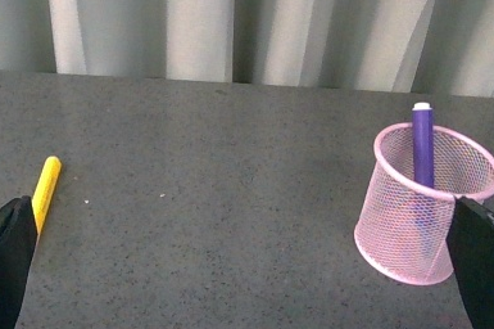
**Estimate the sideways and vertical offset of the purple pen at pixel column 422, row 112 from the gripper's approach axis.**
Right by 173 millimeters, then down by 130 millimeters

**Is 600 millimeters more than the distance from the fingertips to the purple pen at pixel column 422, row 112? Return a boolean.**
True

